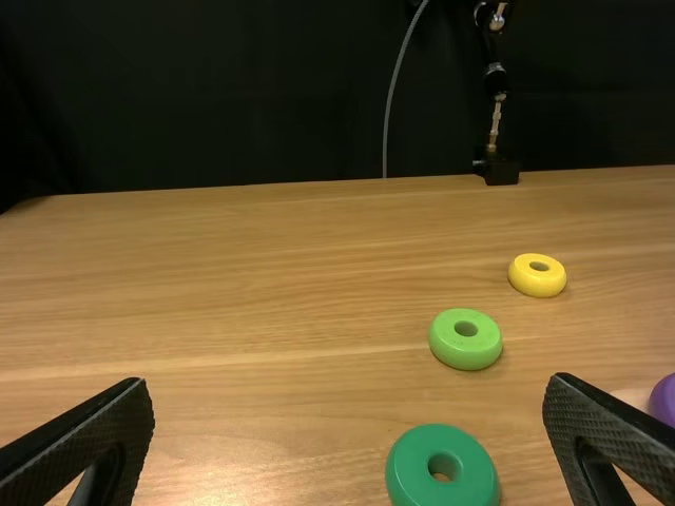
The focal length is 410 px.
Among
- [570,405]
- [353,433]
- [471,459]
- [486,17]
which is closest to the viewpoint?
[570,405]

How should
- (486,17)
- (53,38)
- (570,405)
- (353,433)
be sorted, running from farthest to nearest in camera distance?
(53,38)
(486,17)
(353,433)
(570,405)

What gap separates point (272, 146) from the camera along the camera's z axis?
2.178 ft

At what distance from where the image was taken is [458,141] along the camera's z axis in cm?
68.3

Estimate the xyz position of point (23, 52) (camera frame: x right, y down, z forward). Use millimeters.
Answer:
(-444, -279, 573)

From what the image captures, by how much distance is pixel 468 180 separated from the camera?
603 millimetres

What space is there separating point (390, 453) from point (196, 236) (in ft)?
1.118

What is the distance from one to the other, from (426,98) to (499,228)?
27.9 cm

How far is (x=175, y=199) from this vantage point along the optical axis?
567mm

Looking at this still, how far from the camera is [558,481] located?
221mm

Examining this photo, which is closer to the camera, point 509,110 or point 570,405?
point 570,405

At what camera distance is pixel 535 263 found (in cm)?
37.6

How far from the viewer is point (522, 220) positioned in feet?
1.600

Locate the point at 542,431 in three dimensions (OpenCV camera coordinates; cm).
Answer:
(12.2, 11.0, 24.7)

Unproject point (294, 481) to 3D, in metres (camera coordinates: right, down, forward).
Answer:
(-0.025, 0.127, 0.225)

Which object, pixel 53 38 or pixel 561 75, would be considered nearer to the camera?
pixel 53 38

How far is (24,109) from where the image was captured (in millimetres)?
605

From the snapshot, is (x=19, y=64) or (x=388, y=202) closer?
(x=388, y=202)

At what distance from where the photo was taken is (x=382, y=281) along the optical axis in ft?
1.269

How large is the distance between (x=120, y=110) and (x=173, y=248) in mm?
308

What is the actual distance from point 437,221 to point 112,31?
1.695 feet

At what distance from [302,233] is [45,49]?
1.523 ft

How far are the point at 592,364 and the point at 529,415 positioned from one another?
0.243 ft
